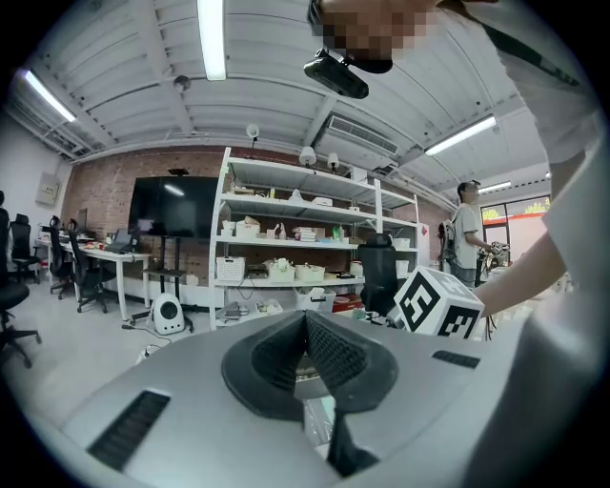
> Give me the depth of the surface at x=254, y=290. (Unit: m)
1.84 m
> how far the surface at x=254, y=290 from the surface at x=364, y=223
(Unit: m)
1.98 m
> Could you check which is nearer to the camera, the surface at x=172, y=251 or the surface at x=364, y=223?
The surface at x=172, y=251
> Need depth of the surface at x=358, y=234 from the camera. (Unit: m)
2.39 m
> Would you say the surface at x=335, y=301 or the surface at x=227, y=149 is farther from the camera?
The surface at x=335, y=301
